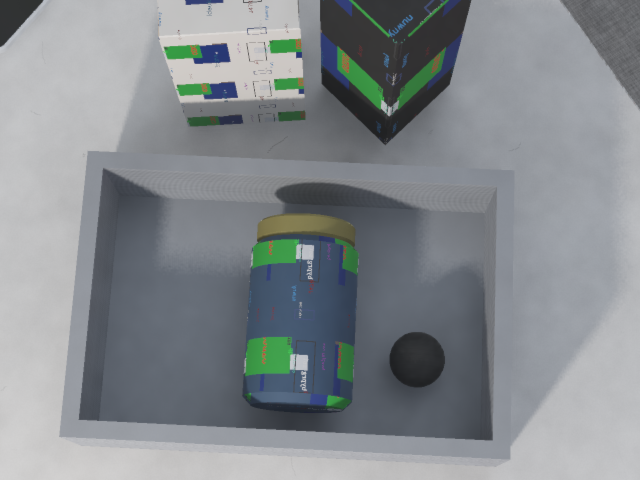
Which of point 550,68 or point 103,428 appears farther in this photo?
point 550,68

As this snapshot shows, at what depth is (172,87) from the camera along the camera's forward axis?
3.170 feet

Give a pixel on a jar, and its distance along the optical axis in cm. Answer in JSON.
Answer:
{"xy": [301, 315], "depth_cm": 84.2}

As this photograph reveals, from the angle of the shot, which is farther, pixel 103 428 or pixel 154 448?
pixel 154 448

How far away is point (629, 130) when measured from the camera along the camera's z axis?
0.95 m

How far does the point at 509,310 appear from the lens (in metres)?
0.85

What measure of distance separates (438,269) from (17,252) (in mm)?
316

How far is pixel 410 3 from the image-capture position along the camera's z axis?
770 millimetres

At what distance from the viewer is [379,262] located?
928mm

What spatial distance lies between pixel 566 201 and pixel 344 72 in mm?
198

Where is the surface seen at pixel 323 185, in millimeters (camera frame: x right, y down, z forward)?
(2, -39, 888)

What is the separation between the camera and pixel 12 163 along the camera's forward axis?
3.125 ft

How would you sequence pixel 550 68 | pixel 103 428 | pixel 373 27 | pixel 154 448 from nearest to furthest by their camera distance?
pixel 373 27, pixel 103 428, pixel 154 448, pixel 550 68

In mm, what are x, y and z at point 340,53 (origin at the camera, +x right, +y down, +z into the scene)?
(14, -130, 868)

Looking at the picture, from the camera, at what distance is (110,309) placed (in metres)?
0.92

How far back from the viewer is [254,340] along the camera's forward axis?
854mm

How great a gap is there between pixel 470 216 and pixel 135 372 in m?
0.28

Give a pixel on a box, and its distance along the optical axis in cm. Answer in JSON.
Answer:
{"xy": [234, 59], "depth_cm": 83.2}

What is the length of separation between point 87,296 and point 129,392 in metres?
0.09
